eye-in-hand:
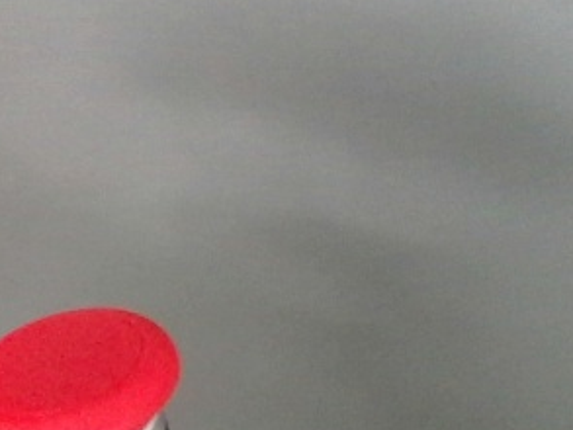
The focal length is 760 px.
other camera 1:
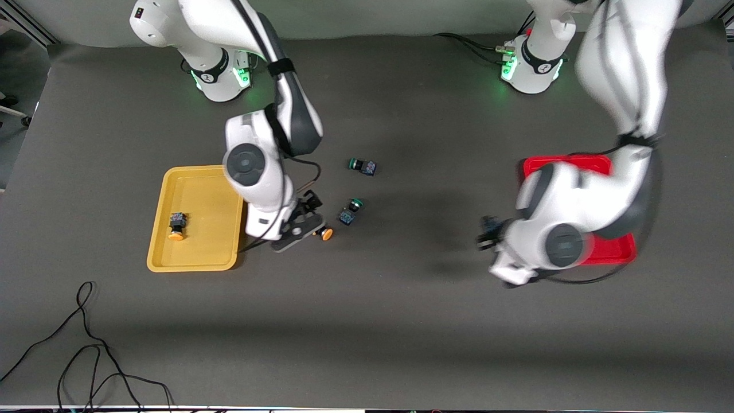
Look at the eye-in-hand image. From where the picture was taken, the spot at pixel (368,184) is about thirty centimetres away.
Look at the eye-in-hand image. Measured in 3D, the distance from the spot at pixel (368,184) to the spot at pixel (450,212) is three centimetres.
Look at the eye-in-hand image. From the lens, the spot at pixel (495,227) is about thirty-one centimetres away.
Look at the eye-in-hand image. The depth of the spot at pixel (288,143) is twenty-nine centimetres.
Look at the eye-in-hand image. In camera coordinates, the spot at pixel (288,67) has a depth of twenty-eight centimetres.
